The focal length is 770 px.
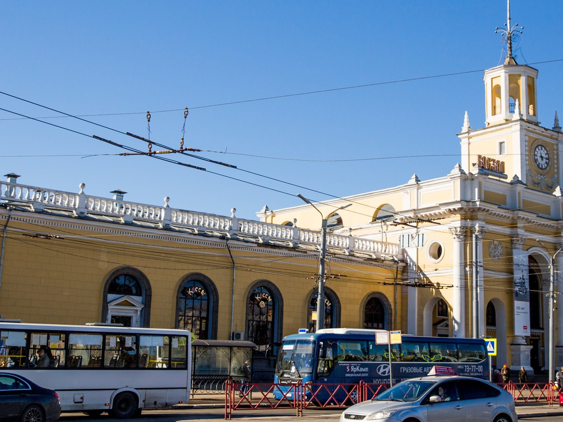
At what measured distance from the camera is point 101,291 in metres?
32.1

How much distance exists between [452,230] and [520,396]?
41.1 feet

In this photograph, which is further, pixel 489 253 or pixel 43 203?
pixel 489 253

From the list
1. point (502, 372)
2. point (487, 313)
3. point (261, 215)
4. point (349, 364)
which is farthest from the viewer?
point (261, 215)

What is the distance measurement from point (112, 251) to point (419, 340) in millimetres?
13150

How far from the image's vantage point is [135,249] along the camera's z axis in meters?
33.2

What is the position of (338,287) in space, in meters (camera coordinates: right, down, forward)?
(3.03, 4.08, 40.93)

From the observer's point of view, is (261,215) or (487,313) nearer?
(487,313)

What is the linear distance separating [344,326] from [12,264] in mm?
18159

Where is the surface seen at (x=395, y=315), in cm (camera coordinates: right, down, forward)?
(654, 596, 4393)

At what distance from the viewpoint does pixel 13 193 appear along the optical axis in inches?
1180

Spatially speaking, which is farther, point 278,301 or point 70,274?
point 278,301

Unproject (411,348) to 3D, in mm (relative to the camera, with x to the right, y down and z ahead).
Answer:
(5029, 5293, 29554)

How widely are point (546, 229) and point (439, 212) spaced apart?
8241mm

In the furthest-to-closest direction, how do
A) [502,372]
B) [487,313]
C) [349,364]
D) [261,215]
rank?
[261,215] > [487,313] > [502,372] > [349,364]

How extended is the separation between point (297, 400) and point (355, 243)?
1877 centimetres

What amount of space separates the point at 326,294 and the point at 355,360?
1304cm

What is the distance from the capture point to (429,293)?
44229 mm

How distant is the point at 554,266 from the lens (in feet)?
152

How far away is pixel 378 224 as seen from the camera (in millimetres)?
47046

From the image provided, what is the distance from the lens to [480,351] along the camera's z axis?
31.6 meters

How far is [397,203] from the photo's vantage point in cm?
4707

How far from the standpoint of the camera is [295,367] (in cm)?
2752
